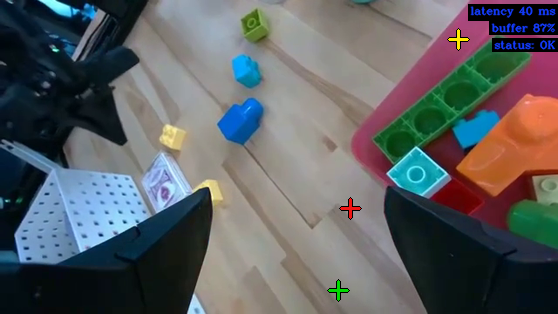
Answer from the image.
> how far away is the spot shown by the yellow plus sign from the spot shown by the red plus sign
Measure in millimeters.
~195 mm
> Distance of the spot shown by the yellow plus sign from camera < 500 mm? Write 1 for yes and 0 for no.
1
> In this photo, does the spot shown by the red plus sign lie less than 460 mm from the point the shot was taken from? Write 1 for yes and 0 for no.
1
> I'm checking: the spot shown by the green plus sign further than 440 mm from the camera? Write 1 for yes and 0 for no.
0
